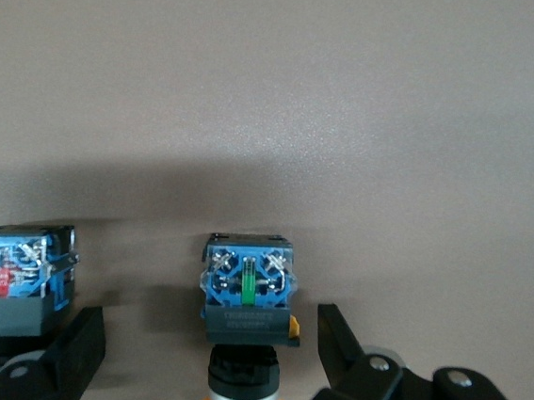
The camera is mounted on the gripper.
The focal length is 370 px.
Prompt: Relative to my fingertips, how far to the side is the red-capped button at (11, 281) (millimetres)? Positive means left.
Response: 75

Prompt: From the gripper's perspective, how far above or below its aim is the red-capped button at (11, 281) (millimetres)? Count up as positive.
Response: 23

